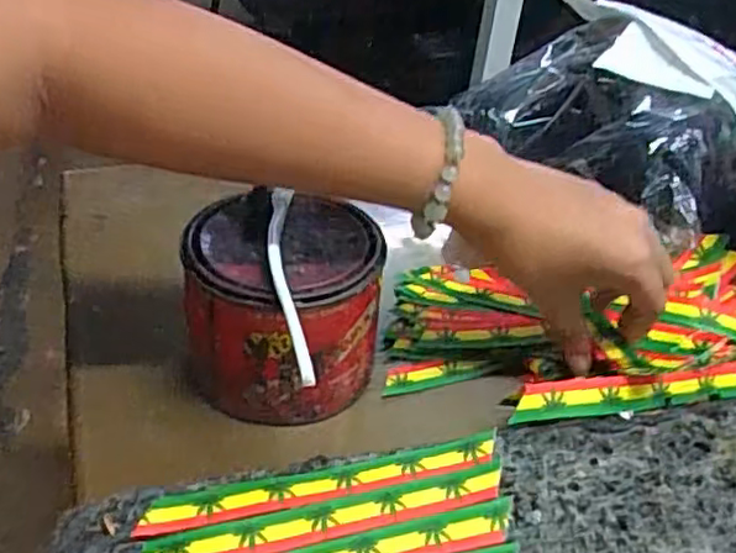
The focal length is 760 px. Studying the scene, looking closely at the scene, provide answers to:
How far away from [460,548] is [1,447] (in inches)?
45.60

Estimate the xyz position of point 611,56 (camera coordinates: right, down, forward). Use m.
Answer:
(0.174, -0.157, 0.545)

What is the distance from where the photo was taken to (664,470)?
15.42 inches

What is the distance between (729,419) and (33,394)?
1204mm

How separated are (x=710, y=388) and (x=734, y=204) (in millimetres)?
203

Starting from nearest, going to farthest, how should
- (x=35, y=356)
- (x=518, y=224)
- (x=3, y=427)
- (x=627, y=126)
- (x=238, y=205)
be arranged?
(x=518, y=224), (x=238, y=205), (x=627, y=126), (x=3, y=427), (x=35, y=356)

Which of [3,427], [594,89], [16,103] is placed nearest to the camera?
[16,103]

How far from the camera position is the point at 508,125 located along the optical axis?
570 millimetres

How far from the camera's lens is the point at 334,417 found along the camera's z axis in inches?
16.43

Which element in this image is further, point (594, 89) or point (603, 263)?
point (594, 89)

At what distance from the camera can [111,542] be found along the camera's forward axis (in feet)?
1.10

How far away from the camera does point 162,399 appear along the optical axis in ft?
1.39

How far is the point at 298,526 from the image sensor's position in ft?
1.13

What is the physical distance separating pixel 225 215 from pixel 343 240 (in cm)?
6.7

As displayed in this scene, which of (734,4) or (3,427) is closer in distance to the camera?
(3,427)

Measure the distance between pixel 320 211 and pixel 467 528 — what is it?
7.48 inches

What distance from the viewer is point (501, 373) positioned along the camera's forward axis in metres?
0.45

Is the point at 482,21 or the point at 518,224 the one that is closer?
the point at 518,224

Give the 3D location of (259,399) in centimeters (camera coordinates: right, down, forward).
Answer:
(-5.7, 6.4, 40.1)

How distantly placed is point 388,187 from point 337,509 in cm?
15.1

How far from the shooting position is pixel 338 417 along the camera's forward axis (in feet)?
1.37

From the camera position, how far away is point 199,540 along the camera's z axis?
1.099 feet

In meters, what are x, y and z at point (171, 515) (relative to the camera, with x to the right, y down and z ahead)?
(-0.089, 0.108, 0.344)
